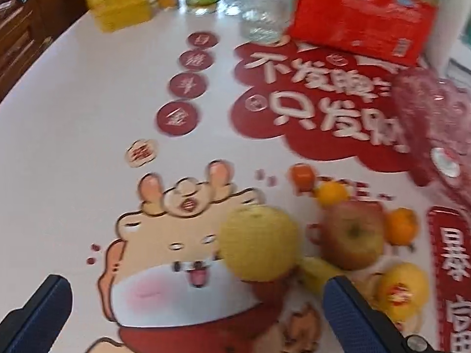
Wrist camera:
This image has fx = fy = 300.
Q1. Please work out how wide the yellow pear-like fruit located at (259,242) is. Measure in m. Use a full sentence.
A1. For the yellow pear-like fruit located at (259,242), the width is 0.062 meters.

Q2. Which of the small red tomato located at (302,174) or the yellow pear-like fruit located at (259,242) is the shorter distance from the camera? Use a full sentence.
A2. Of the two, the small red tomato located at (302,174) and the yellow pear-like fruit located at (259,242), the one nearest the camera is the yellow pear-like fruit.

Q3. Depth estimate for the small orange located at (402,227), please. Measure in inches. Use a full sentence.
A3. Looking through the camera, the small orange located at (402,227) is about 9.7 inches away.

